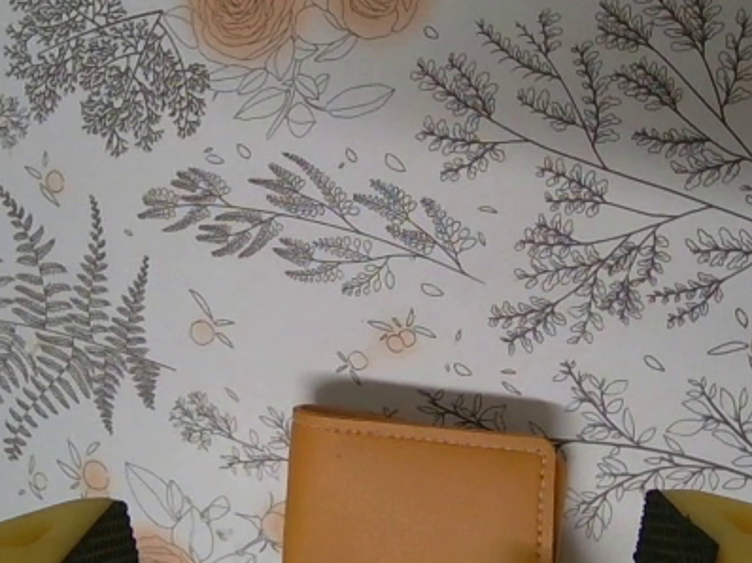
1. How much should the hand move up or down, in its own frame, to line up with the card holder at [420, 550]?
3.4 inches down
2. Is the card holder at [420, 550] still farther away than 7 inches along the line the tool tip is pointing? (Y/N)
N
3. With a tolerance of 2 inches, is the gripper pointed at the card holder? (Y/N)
N
